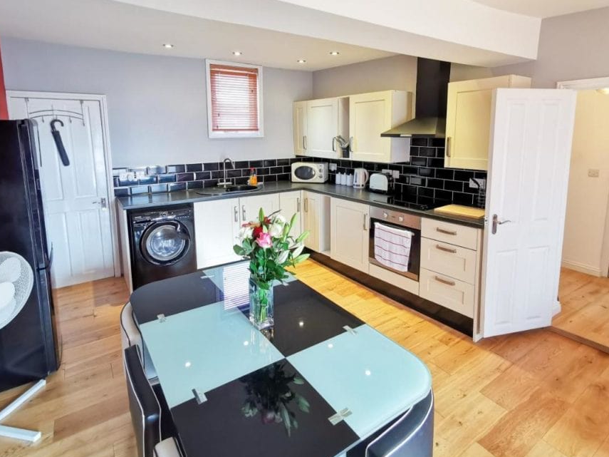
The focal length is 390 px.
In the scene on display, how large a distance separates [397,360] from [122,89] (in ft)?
12.6

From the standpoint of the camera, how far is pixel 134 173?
4.14m

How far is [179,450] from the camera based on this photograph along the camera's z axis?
1241 mm

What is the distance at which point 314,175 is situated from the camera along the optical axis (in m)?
4.93

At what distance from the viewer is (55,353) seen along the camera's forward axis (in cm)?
257

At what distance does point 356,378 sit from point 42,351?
2.16 metres

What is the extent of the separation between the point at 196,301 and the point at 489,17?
2.66m

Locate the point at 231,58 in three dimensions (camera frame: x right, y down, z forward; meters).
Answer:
(-0.83, -1.90, 4.31)

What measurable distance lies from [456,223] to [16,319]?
3068mm

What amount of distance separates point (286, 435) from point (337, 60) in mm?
4080

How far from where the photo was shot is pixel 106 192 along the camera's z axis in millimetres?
4021

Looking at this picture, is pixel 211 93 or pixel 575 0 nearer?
pixel 575 0

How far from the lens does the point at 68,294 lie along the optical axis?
12.6 feet

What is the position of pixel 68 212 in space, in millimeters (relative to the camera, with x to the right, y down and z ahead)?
(-2407, -160, 3864)

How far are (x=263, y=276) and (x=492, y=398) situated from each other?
1.70 metres

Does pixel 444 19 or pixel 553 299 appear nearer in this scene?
pixel 444 19

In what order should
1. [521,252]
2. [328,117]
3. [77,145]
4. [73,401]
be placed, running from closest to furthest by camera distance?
1. [73,401]
2. [521,252]
3. [77,145]
4. [328,117]

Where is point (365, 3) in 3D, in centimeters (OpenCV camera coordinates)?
(31, -116, 201)

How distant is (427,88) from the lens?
3622mm

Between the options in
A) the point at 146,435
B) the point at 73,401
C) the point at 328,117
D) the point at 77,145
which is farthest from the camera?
the point at 328,117

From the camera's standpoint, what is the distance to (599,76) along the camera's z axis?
2.77 meters

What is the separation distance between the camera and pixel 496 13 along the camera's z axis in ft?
8.90
